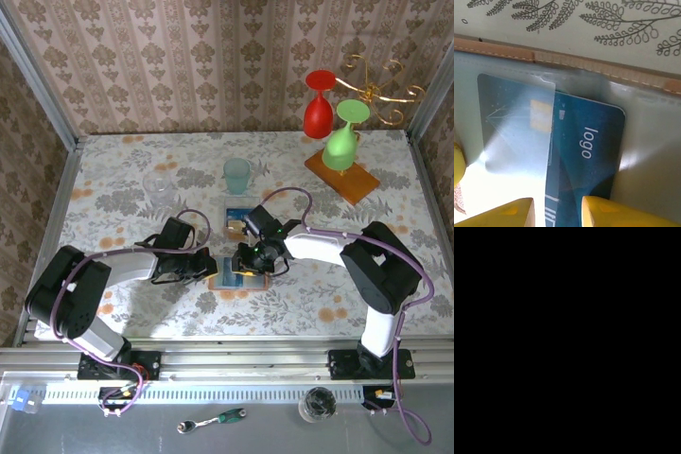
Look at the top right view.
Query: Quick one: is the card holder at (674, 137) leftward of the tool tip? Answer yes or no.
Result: no
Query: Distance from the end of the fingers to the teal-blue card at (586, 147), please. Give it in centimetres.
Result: About 2.6 cm straight-line.
